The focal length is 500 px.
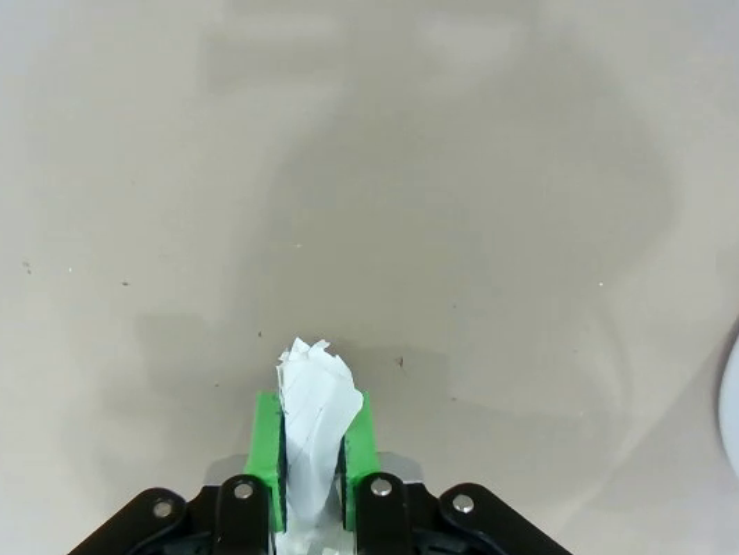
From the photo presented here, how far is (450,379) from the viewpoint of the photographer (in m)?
0.154

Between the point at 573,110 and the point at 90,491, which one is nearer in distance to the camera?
the point at 573,110

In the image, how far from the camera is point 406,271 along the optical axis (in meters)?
0.139

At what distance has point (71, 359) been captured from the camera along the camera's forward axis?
0.508 ft

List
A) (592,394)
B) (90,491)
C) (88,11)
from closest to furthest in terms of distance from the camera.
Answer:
1. (88,11)
2. (592,394)
3. (90,491)

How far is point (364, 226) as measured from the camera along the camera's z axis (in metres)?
0.134

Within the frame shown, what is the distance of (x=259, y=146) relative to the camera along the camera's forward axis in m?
0.125

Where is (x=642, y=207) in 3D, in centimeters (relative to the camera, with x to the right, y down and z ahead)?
(7.8, -2.1, 12.9)

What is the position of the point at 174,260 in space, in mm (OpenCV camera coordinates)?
(-56, -5, 139)

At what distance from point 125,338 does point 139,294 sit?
1.9 centimetres

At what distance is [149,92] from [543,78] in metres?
0.101

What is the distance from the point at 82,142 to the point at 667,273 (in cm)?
17.6

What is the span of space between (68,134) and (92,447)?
122mm

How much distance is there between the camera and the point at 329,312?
14.5 cm

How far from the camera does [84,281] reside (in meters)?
0.142

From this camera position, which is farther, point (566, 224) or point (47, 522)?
point (47, 522)

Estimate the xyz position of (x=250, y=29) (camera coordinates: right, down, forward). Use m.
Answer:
(-0.029, -0.061, 0.112)

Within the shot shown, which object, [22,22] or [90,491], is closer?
[22,22]

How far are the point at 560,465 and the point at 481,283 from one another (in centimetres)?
8.4

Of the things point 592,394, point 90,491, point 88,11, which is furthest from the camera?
point 90,491

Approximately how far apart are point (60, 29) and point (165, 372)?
112mm

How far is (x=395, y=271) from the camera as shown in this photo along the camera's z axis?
0.457 feet

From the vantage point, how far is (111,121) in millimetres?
121
